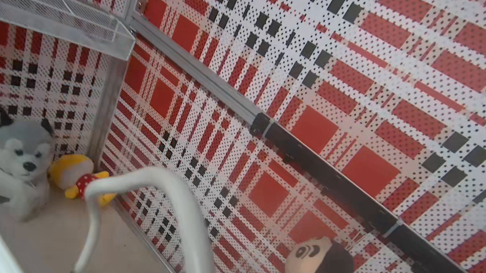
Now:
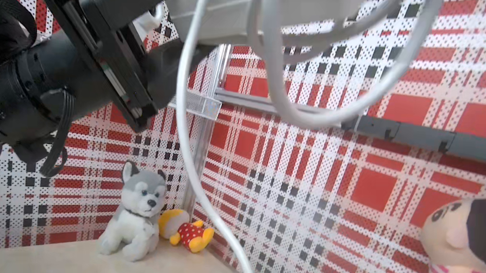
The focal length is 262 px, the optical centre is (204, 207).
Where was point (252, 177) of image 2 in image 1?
[165, 140]
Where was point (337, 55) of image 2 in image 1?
[270, 31]
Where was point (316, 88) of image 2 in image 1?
[241, 63]
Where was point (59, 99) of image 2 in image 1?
moved
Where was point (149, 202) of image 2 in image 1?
[26, 165]
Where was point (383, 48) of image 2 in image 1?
[313, 46]
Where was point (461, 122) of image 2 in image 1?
[351, 163]
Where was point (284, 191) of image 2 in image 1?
[193, 166]
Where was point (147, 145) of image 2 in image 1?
[33, 73]
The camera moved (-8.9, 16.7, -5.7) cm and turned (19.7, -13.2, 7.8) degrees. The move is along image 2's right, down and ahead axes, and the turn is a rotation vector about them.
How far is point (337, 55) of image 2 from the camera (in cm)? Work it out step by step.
Match in image 1: (270, 31)
Lens distortion: small, but non-square pixels can throw off triangulation
Depth by eye ≈ 58.9 cm
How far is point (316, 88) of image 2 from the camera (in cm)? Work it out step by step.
Match in image 1: (241, 63)
Lens distortion: small, but non-square pixels can throw off triangulation
Depth by eye ≈ 62.7 cm
